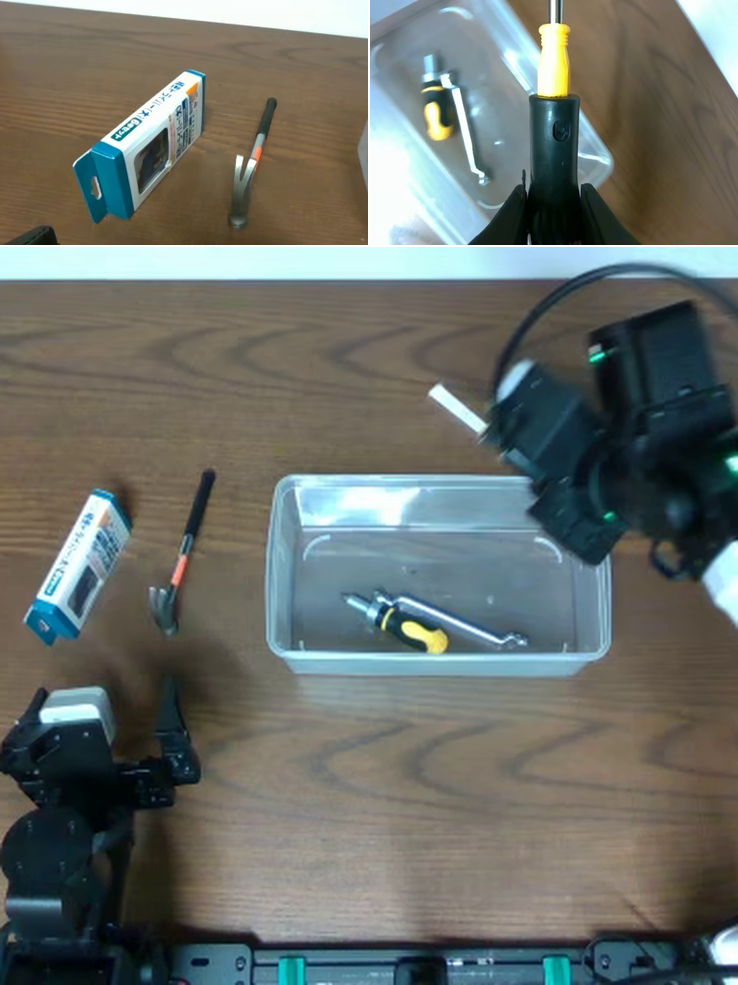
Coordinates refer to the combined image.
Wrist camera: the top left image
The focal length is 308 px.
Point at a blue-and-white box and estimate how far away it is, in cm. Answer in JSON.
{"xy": [147, 144], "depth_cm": 24.4}
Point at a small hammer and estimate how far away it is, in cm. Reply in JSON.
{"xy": [250, 164], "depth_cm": 23.9}
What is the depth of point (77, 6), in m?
0.607
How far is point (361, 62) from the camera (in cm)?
51.1
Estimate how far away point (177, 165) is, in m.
0.314
